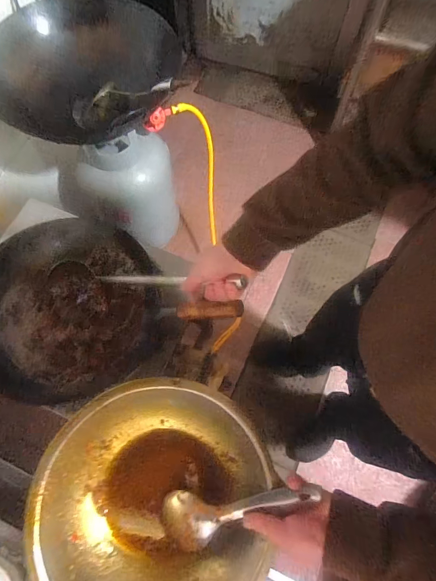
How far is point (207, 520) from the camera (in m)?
0.44
